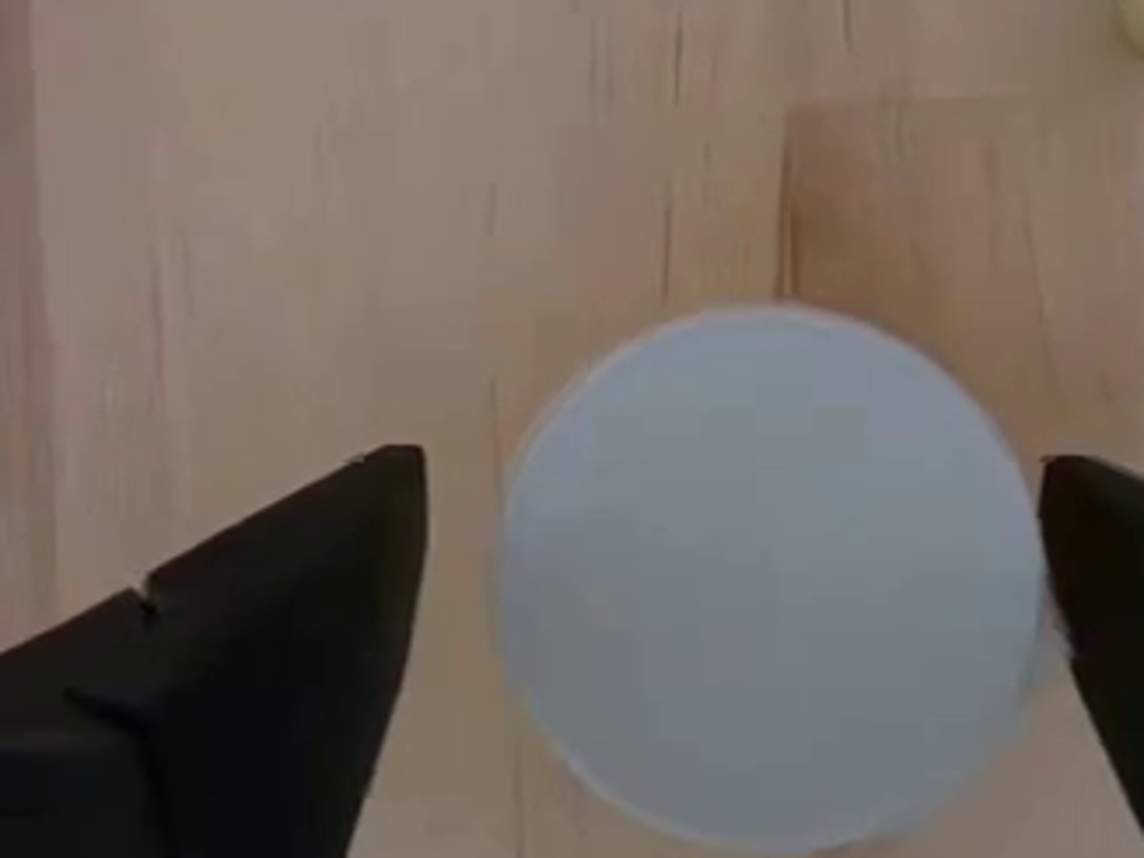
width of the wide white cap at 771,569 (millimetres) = 44
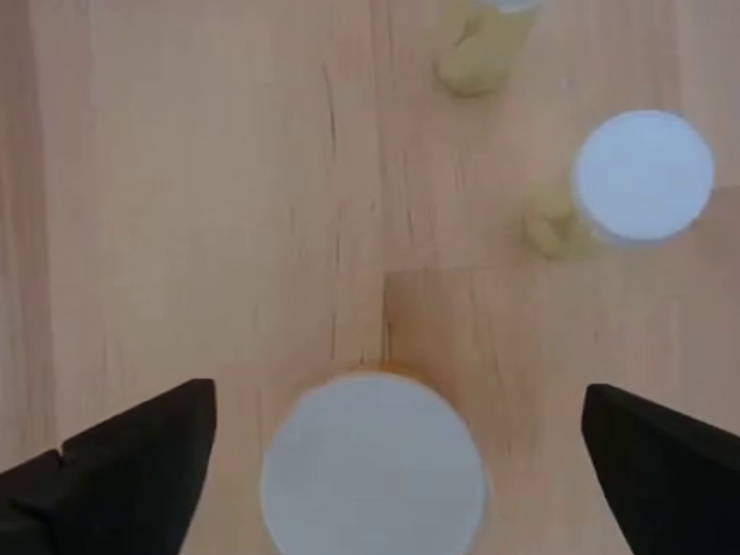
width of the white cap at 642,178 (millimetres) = 27
